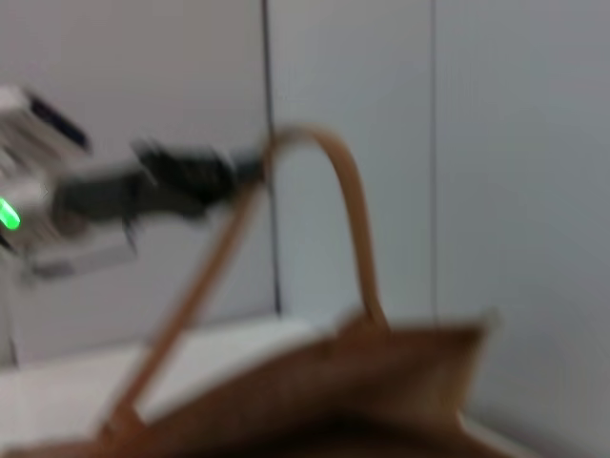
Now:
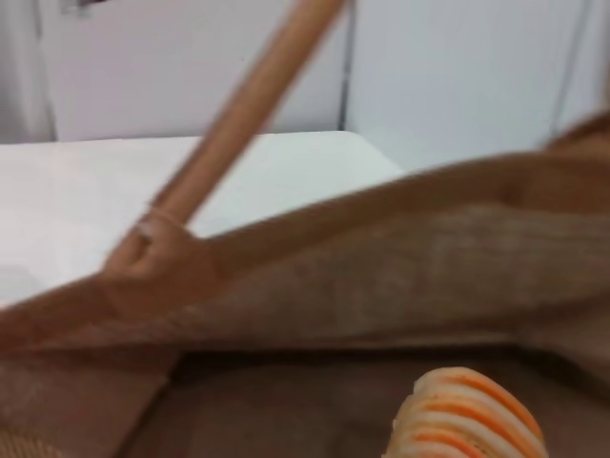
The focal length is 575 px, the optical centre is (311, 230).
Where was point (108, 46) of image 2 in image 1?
[67, 290]
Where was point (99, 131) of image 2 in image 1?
[60, 366]
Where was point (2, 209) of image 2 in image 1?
out of view
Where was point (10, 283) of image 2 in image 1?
out of view
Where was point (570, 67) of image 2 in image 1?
[432, 241]
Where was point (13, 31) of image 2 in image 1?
out of view
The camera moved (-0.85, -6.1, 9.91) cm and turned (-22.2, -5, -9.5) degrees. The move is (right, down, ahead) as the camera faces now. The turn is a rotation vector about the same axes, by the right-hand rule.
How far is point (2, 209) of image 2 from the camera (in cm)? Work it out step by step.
In image 1: out of view, so can't triangulate
Depth by eye: about 53.7 cm
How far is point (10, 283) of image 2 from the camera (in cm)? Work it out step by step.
In image 1: out of view, so can't triangulate
Depth by eye: about 43.9 cm
